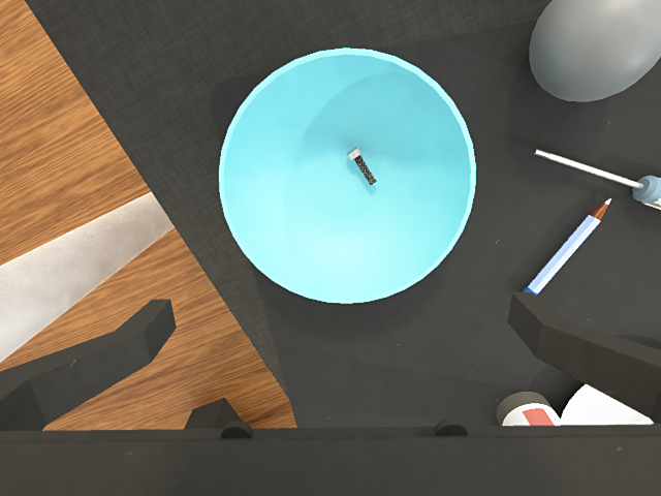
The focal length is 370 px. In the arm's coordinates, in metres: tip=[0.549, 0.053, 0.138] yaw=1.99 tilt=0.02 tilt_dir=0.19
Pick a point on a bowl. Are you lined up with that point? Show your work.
Bowl: at (326, 194)
Spot straight below the gripper: (338, 192)
Error right in the image: about -0.009 m
Error up in the image: about -0.001 m
Image right, in the arm's axes = (cos(yaw), sin(yaw)) = (cos(1.99), sin(1.99)) = (-0.407, 0.913)
Image up, in the arm's axes = (-sin(yaw), cos(yaw)) = (-0.913, -0.407)
Move = error right * image right + error up * image up = -0.009 * (-0.407, 0.913) + (-0.001) * (-0.913, -0.407) = (0.005, -0.008) m
Goal = tip + move = (0.549, 0.053) + (0.005, -0.008) = (0.554, 0.045) m
Distance to move = sqrt(0.005^2 + (-0.008)^2) = 0.009 m
Lined up (within 0.02 m)? 0.009 < 0.02, so yes
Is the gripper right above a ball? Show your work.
Ball: at (594, 47)
Spot straight below the gripper: (338, 192)
Error right in the image: about 0.132 m
Error up in the image: about 0.085 m
Image right, in the arm's axes = (cos(yaw), sin(yaw)) = (cos(1.99), sin(1.99)) = (-0.407, 0.913)
Image up, in the arm's axes = (-sin(yaw), cos(yaw)) = (-0.913, -0.407)
Move = error right * image right + error up * image up = 0.132 * (-0.407, 0.913) + 0.085 * (-0.913, -0.407) = (-0.131, 0.086) m
Goal = tip + move = (0.549, 0.053) + (-0.131, 0.086) = (0.418, 0.139) m
Distance to move = sqrt((-0.131)^2 + 0.086^2) = 0.157 m
Lined up (within 0.02 m)? 0.157 >= 0.02, so no
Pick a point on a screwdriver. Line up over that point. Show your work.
Screwdriver: at (639, 190)
Spot straight below the gripper: (338, 192)
Error right in the image: about 0.216 m
Error up in the image: about -0.003 m
Image right, in the arm's axes = (cos(yaw), sin(yaw)) = (cos(1.99), sin(1.99)) = (-0.407, 0.913)
Image up, in the arm's axes = (-sin(yaw), cos(yaw)) = (-0.913, -0.407)
Move = error right * image right + error up * image up = 0.216 * (-0.407, 0.913) + (-0.003) * (-0.913, -0.407) = (-0.085, 0.198) m
Goal = tip + move = (0.549, 0.053) + (-0.085, 0.198) = (0.464, 0.251) m
Distance to move = sqrt((-0.085)^2 + 0.198^2) = 0.215 m
Lined up already (within 0.02 m)? 0.215 >= 0.02, so no
